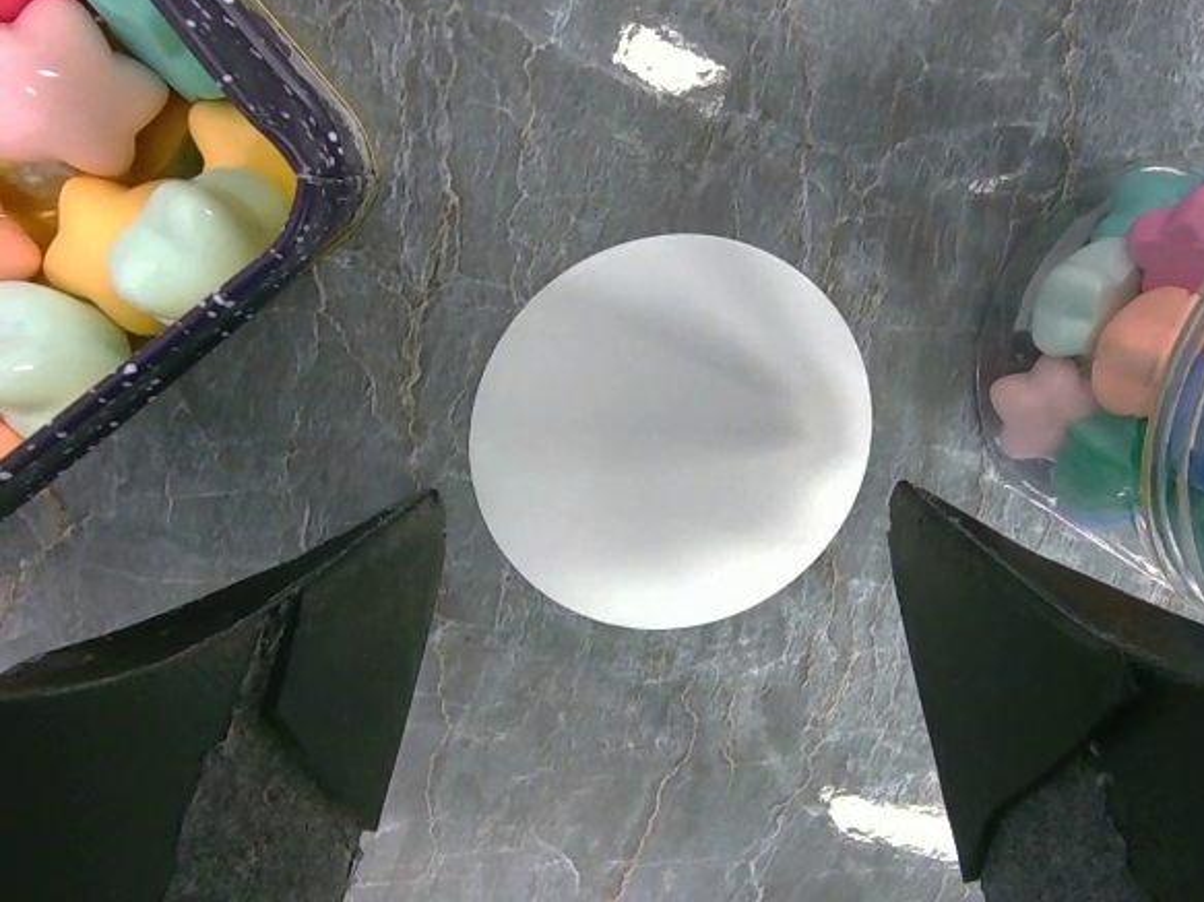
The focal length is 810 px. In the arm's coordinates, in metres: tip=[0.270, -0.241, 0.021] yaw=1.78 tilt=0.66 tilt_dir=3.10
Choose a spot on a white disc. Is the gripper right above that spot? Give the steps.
White disc: pixel (672, 430)
Where the gripper would land: (653, 488)
Gap right in the image ≈ 0.003 m
Gap up in the image ≈ 0.012 m
Image right, in the arm's axes = (cos(yaw), sin(yaw)) = (cos(1.78), sin(1.78)) = (-0.208, 0.978)
Image up, in the arm's axes = (-sin(yaw), cos(yaw)) = (-0.978, -0.208)
Move = gap right × image right + gap up × image up = 0.003 × (-0.208, 0.978) + 0.012 × (-0.978, -0.208) = (-0.012, 0.000) m
Target = tip + move = (0.270, -0.241) + (-0.012, 0.000) = (0.258, -0.241) m
Distance to move = √((-0.012)² + 0.000²) = 0.012 m
Lined up (within 0.02 m)? 0.012 < 0.02, so yes
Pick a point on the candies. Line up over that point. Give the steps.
Candies: pixel (1126, 353)
Where the gripper would land: (653, 488)
Gap right in the image ≈ 0.081 m
Gap up in the image ≈ 0.028 m
Image right, in the arm's axes = (cos(yaw), sin(yaw)) = (cos(1.78), sin(1.78)) = (-0.208, 0.978)
Image up, in the arm's axes = (-sin(yaw), cos(yaw)) = (-0.978, -0.208)
Move = gap right × image right + gap up × image up = 0.081 × (-0.208, 0.978) + 0.028 × (-0.978, -0.208) = (-0.044, 0.073) m
Target = tip + move = (0.270, -0.241) + (-0.044, 0.073) = (0.226, -0.168) m
Distance to move = √((-0.044)² + 0.073²) = 0.085 m
Lined up to begin with (within 0.02 m)? 0.085 ≥ 0.02, so no
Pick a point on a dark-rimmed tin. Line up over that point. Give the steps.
Dark-rimmed tin: pixel (312, 108)
Where the gripper would land: (653, 488)
Gap right in the image ≈ -0.046 m
Gap up in the image ≈ 0.064 m
Image right, in the arm's axes = (cos(yaw), sin(yaw)) = (cos(1.78), sin(1.78)) = (-0.208, 0.978)
Image up, in the arm's axes = (-sin(yaw), cos(yaw)) = (-0.978, -0.208)
Move = gap right × image right + gap up × image up = -0.046 × (-0.208, 0.978) + 0.064 × (-0.978, -0.208) = (-0.053, -0.058) m
Target = tip + move = (0.270, -0.241) + (-0.053, -0.058) = (0.217, -0.299) m
Distance to move = √((-0.053)² + (-0.058)²) = 0.079 m
Lined up to begin with (within 0.02 m)? 0.079 ≥ 0.02, so no
